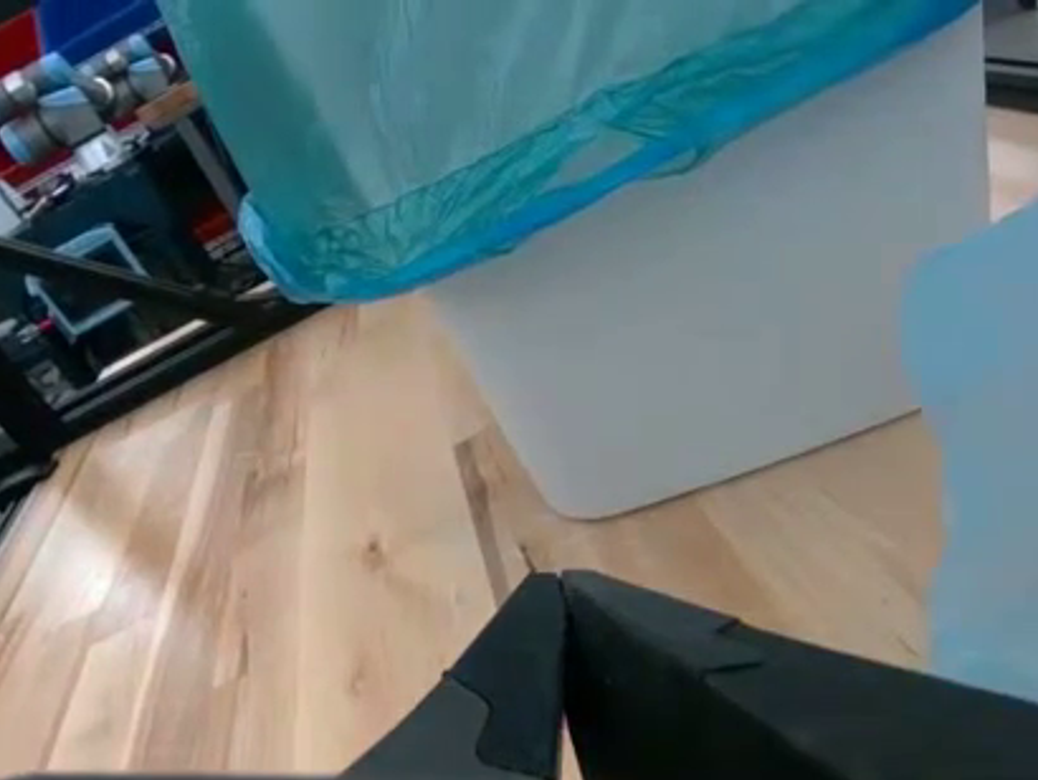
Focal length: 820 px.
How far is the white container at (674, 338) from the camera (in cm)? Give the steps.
Physical span ~ 17.7 cm
Opposite edges: (507, 432), (985, 187)
Apparent span = sqrt((985 - 507)**2 + (432 - 187)**2) = 537 px
Distance from the camera = focal length * physical span / apparent span = 820 * 17.7 / 537 = 27.0 cm
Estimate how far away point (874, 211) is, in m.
0.255
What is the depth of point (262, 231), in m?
0.268
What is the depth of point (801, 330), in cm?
28.1
